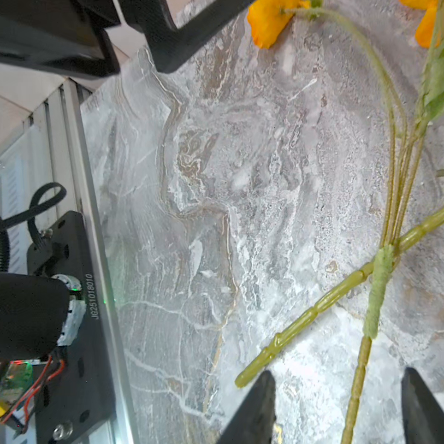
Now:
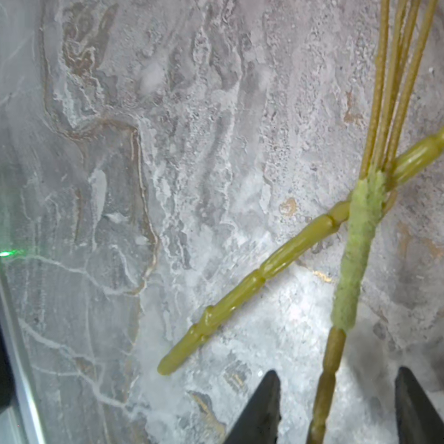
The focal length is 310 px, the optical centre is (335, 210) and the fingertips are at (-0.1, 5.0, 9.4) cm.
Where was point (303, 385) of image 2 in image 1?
[340, 393]
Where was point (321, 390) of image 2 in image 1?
[353, 394]
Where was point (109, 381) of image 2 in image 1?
[193, 396]
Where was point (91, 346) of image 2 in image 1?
[181, 369]
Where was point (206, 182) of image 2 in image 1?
[275, 250]
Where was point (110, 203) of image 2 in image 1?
[204, 263]
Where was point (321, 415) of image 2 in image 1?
[352, 414]
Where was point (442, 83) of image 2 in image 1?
[429, 191]
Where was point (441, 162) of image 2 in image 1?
[430, 240]
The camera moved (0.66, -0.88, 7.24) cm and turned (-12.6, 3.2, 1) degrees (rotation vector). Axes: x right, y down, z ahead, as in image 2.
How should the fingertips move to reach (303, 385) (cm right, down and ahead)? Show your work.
Same point in image 1: (340, 393)
Lens distortion: small
Without the rotation = (340, 393) rotated by (12.6, -3.2, -1) degrees = (325, 311)
Shift in y = 311 - 385 = -74 px
Pixels from centre = 311 - 210 = 101 px
Depth = (focal length * move down - pixels from centre * move ahead) / shift = (310 * (-0.88) - 101 * 7.24) / (-74) = (-272.8 - 731.24) / (-74) = -1004.04 / (-74) = 13.6 cm
Right of the camera ~ -1.4 cm
Down from the camera ~ 7.3 cm
From the fingertips = (right, down, depth) - fingertips = (-1.4, 7.3, 13.6) - (-0.1, 5.0, 9.4) = (-1.3, 2.3, 4.2) cm
Would the fingertips close on that exact spot? no
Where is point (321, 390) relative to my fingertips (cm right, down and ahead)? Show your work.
Same point in image 1: (353, 394)
Lens distortion: small
Without the rotation = (353, 394) rotated by (12.6, -3.2, -1) degrees = (337, 311)
Shift in y = 311 - 390 = -79 px
Pixels from centre = 311 - 210 = 101 px
Depth = (focal length * move down - pixels from centre * move ahead) / shift = (310 * (-0.88) - 101 * 7.24) / (-79) = (-272.8 - 731.24) / (-79) = -1004.04 / (-79) = 12.7 cm
Right of the camera ~ -0.6 cm
Down from the camera ~ 6.9 cm
From the fingertips = (right, down, depth) - fingertips = (-0.6, 6.9, 12.7) - (-0.1, 5.0, 9.4) = (-0.5, 1.9, 3.3) cm
Would the fingertips close on that exact spot? no
